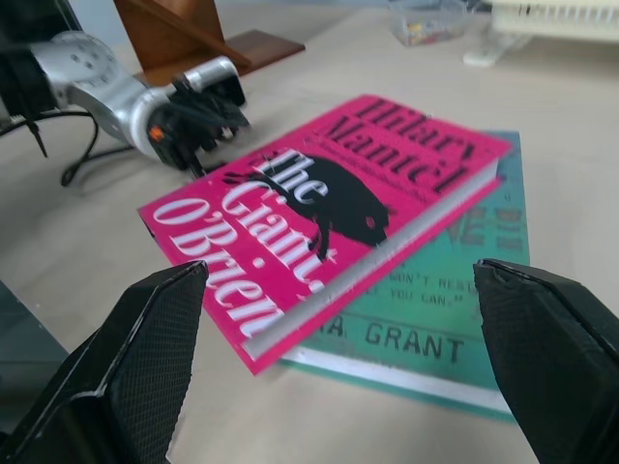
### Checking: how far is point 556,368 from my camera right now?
7 cm

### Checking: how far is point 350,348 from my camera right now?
21 cm

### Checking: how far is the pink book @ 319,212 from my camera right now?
25 cm

